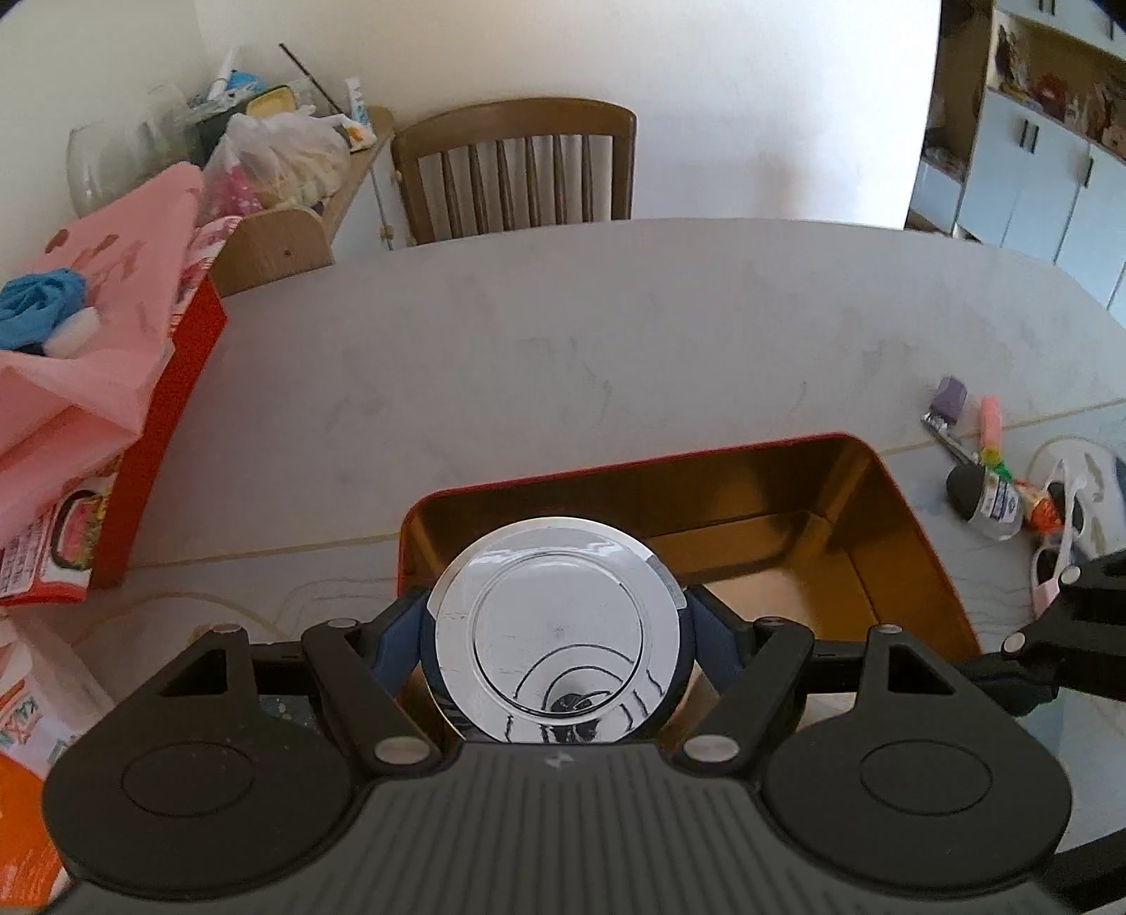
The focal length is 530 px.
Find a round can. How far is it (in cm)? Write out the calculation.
Position in the image: (559, 627)
Endpoints: (426, 629), (692, 629)
Span in the image = 692 − 426 = 266 px
Physical span ≈ 7.0 cm
Distance from the camera = focal length × physical span / span in the image = 530 × 7.0 / 266 = 13.9 cm
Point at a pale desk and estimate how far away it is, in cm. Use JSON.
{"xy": [563, 338], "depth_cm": 33.7}
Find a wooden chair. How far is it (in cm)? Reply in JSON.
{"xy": [516, 120], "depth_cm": 81.7}
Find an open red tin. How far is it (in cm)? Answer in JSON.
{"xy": [908, 521], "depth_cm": 16.2}
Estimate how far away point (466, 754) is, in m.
0.06
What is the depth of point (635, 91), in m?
0.85
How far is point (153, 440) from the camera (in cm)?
27.9
